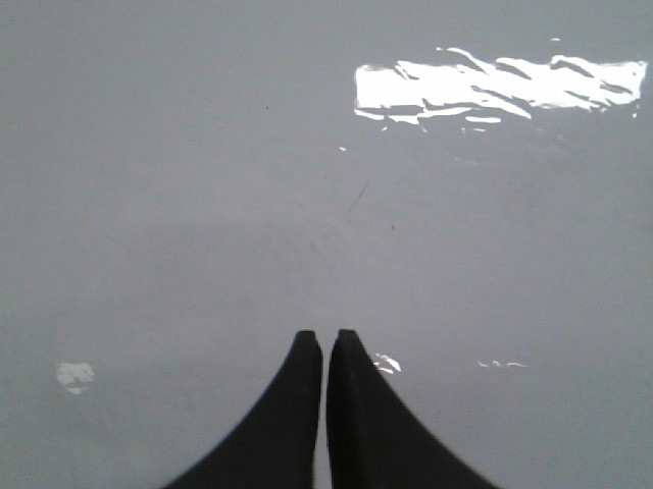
* **point (234, 256) camera depth:** 23 cm
* **point (71, 438) distance from viewpoint:** 22 cm
* **point (398, 453) depth (from camera):** 7 cm
* **estimated depth of point (238, 232):** 23 cm
* **camera depth of point (33, 312):** 22 cm
* **point (619, 426) camera distance:** 21 cm
